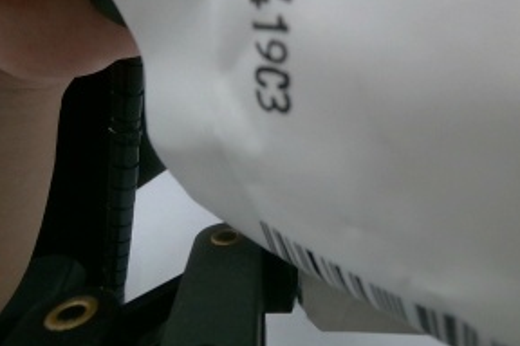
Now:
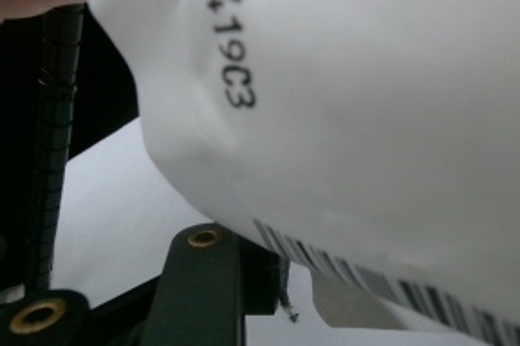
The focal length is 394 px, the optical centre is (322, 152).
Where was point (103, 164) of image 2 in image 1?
[165, 198]
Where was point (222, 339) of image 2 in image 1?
on the gripper
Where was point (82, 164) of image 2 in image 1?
[145, 198]
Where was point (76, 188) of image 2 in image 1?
[142, 220]
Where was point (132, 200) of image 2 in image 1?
[194, 233]
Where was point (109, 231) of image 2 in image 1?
[175, 262]
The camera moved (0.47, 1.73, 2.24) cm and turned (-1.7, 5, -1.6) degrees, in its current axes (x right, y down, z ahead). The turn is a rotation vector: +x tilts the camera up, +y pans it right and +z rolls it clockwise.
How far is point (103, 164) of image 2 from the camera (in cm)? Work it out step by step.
Match in image 1: (165, 198)
Lens distortion: small
Corrected for the turn = (165, 198) rotated by (1.7, -5, 1.6) degrees = (123, 183)
Disparity in x = 123 - 103 = 20 px
Pixels from centre = 123 - 322 = -199 px
Depth = (focal length * move right - pixels from centre * move ahead) / disparity = (394 * 0.47 - (-199) * 2.24) / 20 = (185.18 - (-445.76)) / 20 = 630.94 / 20 = 31.5 cm
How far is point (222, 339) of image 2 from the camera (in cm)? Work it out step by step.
Match in image 1: it moves with the camera, so can't triangulate
Depth by eye: about 5.9 cm
